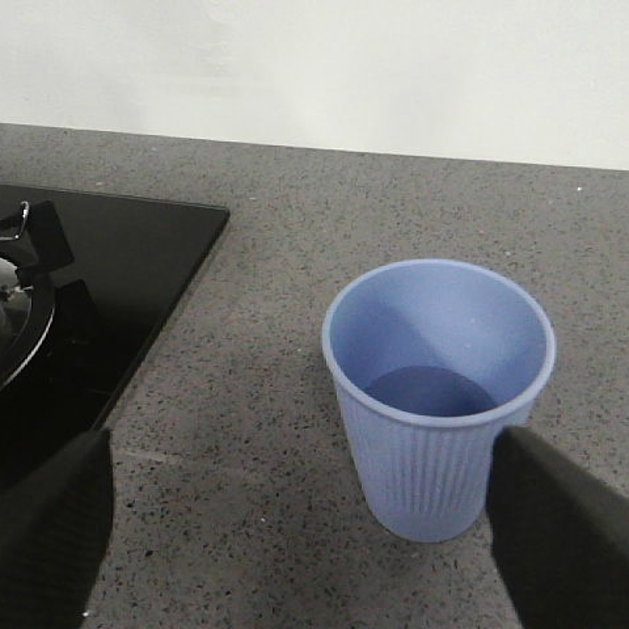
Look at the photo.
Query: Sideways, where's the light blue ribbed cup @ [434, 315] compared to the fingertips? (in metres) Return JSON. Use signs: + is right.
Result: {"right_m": 0.055}
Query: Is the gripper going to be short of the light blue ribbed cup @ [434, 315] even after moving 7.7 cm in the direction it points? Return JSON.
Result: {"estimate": true}
